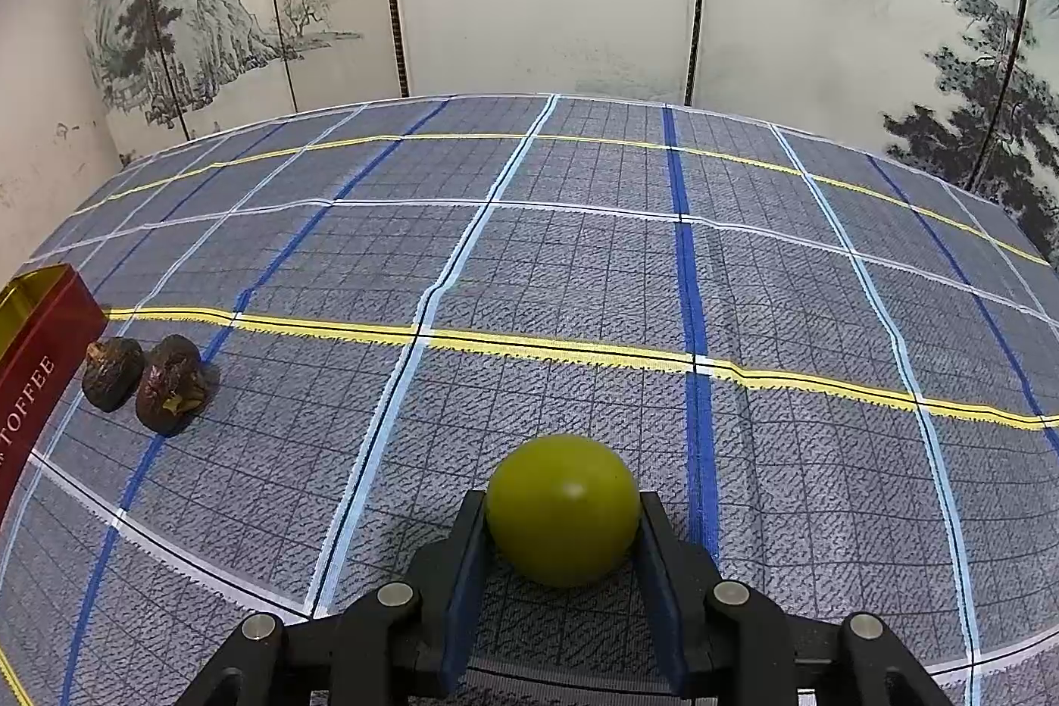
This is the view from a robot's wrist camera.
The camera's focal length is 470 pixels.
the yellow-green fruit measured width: 3.4 cm
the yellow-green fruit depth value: 9.5 cm
